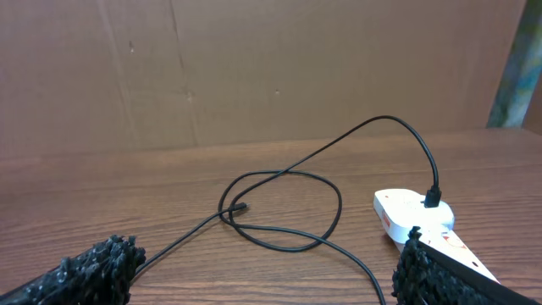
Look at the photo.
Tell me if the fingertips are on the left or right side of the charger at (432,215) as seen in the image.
left

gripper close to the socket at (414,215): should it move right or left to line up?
right

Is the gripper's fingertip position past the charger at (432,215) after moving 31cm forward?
yes

